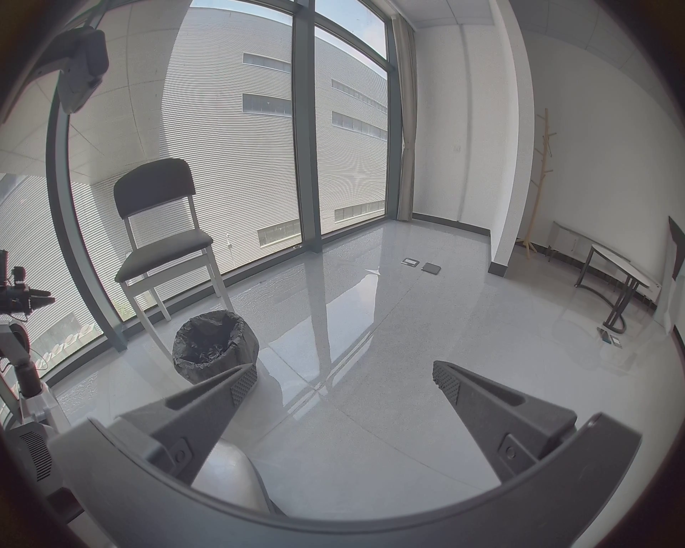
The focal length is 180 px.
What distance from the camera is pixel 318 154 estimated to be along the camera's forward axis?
54.24 inches

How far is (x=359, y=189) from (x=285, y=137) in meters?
1.036

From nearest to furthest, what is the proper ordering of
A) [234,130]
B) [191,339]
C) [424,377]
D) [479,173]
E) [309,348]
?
[191,339] < [424,377] < [309,348] < [234,130] < [479,173]

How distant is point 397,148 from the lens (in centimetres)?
207.0

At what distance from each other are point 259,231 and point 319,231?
1.530 feet

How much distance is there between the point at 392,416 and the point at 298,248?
4.235 ft

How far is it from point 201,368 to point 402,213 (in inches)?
103.38

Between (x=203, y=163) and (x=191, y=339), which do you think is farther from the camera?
(x=203, y=163)

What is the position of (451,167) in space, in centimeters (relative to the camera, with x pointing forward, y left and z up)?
(199.8, -144.4, 139.9)

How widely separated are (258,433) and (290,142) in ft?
5.413

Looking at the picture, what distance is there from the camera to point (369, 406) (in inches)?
19.92

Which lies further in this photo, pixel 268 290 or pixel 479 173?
pixel 479 173

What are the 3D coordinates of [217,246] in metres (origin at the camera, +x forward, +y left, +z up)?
(1.045, 0.796, 0.182)

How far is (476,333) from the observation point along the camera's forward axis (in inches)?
28.55

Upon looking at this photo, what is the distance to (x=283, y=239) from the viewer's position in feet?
4.684

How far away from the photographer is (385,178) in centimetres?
231.0

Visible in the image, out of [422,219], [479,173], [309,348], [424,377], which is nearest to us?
[424,377]

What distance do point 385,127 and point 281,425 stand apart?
288.4cm

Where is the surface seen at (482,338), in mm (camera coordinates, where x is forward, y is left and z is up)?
(691, -644, -292)

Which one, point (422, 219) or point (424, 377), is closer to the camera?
point (424, 377)

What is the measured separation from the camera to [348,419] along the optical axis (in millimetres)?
473

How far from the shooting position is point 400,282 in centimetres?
112.4

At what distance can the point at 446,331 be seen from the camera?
0.756m
